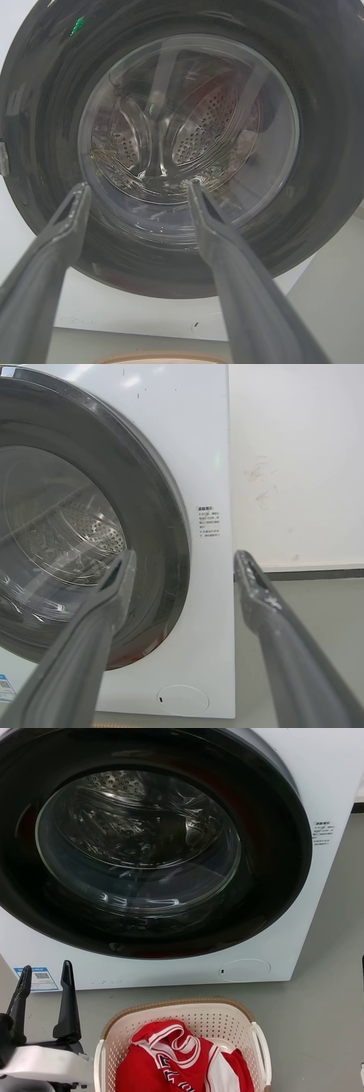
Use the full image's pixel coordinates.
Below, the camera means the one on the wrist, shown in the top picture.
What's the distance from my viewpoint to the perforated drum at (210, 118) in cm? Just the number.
40.4

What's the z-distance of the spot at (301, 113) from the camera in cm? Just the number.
34.2

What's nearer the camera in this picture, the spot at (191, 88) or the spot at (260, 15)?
spot at (260, 15)

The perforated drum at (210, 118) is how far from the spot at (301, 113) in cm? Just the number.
12.6

